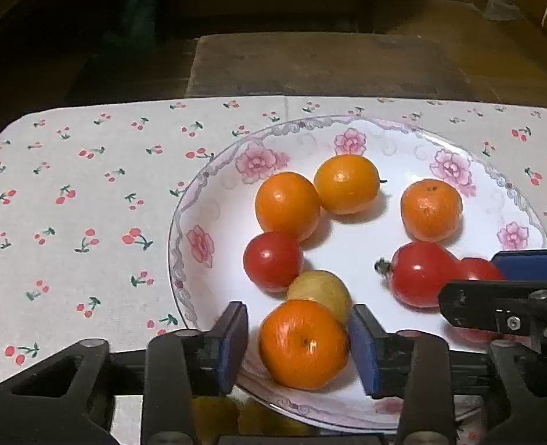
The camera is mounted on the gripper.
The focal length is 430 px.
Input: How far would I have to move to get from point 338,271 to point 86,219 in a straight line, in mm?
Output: 149 millimeters
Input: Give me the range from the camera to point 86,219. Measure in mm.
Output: 242 millimeters
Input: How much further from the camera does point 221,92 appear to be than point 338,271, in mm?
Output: 148 millimeters
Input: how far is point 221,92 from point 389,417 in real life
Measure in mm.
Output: 297 millimeters
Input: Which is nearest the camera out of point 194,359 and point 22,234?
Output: Point 194,359
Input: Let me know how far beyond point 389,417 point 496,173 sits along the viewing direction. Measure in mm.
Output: 80 millimeters
